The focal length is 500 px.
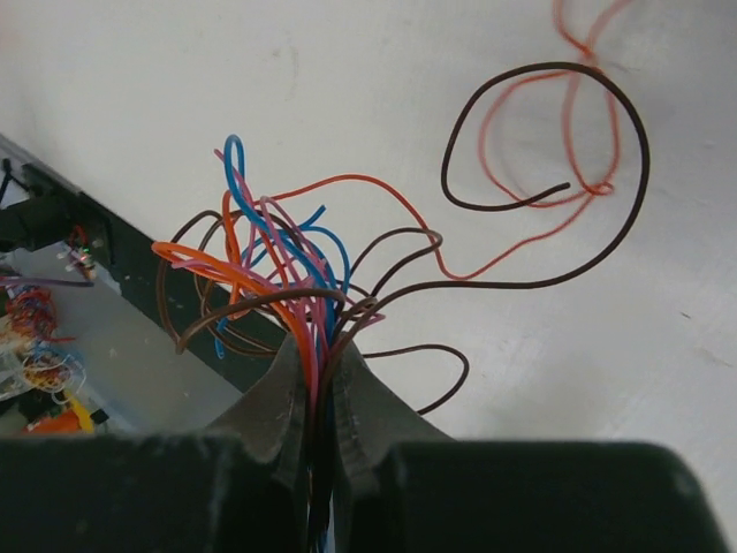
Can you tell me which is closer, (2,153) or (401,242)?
(401,242)

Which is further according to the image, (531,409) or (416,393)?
(416,393)

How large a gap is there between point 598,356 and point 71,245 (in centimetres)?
64.9

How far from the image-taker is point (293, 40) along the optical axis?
321mm

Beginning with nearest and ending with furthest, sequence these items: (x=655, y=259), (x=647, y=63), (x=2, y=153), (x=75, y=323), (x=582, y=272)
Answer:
1. (x=647, y=63)
2. (x=655, y=259)
3. (x=582, y=272)
4. (x=2, y=153)
5. (x=75, y=323)

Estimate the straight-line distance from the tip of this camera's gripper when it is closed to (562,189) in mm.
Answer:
177

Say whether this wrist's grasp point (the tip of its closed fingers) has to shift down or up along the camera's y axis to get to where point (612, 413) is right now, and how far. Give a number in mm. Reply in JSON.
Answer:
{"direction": "down", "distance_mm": 62}

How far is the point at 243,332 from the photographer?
495 millimetres

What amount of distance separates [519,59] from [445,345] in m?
0.188

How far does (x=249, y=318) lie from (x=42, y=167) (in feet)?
1.301

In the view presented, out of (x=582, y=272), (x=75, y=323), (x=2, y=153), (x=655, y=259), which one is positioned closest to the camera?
(x=655, y=259)

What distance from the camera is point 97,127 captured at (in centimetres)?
50.0

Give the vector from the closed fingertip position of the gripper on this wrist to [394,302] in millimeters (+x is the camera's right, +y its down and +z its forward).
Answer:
(32, 0, 218)

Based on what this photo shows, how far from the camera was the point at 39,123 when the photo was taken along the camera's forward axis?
1.870 ft

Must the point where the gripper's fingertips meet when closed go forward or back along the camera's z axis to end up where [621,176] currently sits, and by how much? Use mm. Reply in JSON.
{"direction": "forward", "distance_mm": 102}

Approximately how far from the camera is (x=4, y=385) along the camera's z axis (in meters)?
0.951

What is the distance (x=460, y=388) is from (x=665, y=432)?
125 millimetres

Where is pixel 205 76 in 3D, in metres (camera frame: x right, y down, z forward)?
(-0.128, -0.156, 0.379)

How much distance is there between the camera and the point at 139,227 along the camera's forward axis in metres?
0.534

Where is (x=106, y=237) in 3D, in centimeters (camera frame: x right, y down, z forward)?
(-32.2, -4.7, 58.4)

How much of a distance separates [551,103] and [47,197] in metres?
0.605

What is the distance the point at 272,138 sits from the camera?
0.367m

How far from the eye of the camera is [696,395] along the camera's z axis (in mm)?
274

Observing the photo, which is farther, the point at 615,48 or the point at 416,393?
the point at 416,393

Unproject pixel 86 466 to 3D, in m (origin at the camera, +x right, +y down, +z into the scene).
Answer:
(-0.018, 0.012, 0.031)

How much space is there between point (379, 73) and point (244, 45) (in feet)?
0.372

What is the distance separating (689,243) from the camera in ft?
0.808
